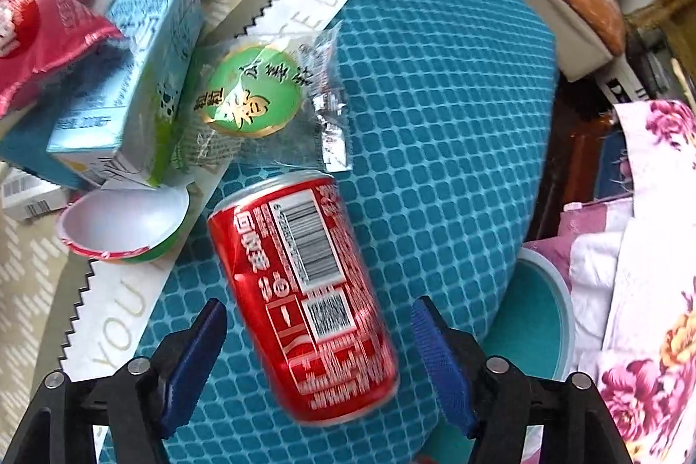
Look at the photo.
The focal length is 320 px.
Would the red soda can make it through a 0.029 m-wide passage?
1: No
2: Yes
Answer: 1
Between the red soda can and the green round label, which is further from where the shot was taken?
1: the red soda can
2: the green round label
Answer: 2
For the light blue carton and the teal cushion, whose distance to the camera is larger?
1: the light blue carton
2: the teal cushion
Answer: 2
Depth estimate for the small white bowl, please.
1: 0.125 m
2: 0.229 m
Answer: 1
